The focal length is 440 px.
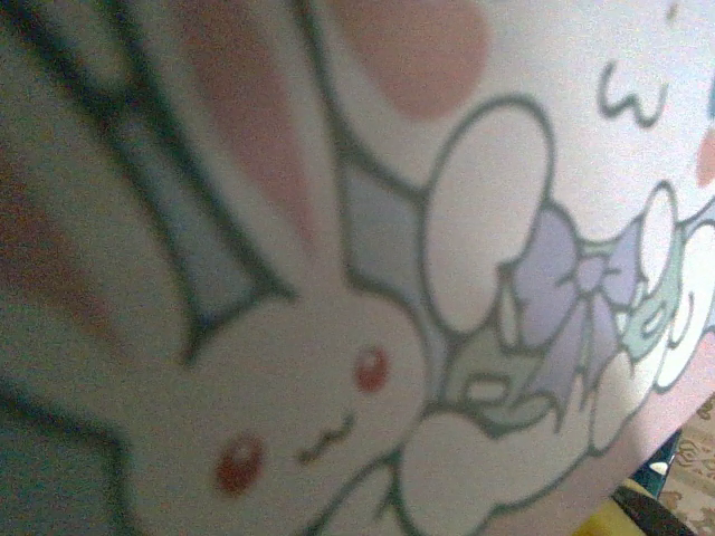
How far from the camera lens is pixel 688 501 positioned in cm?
50.9
